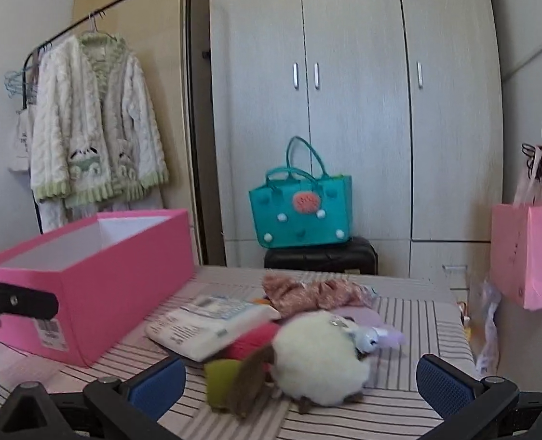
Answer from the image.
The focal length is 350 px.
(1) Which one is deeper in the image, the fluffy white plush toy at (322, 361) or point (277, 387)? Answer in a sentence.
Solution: That would be point (277, 387).
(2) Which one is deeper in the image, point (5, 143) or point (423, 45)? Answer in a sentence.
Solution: That would be point (5, 143).
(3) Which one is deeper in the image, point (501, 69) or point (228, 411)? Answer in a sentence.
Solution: That would be point (501, 69).
